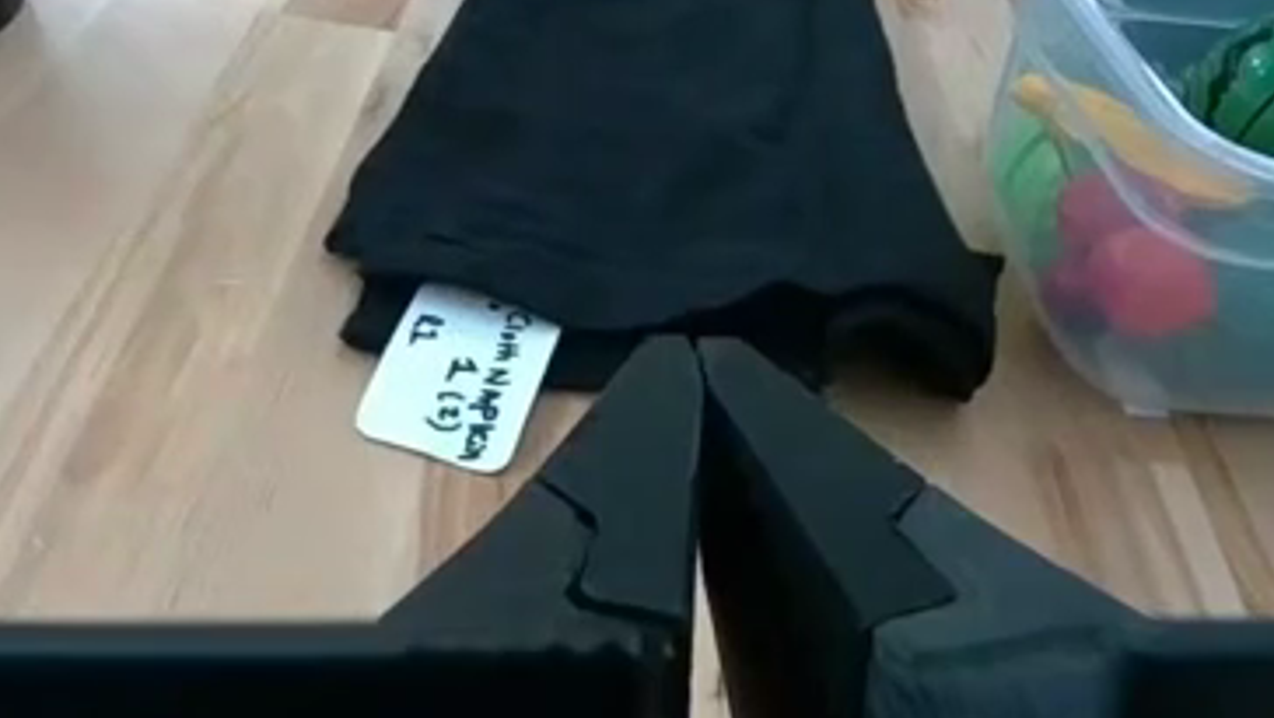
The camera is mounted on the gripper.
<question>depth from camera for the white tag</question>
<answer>9.9 inches</answer>
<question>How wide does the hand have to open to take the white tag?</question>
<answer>1.4 inches</answer>
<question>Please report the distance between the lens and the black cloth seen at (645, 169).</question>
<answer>12.5 inches</answer>
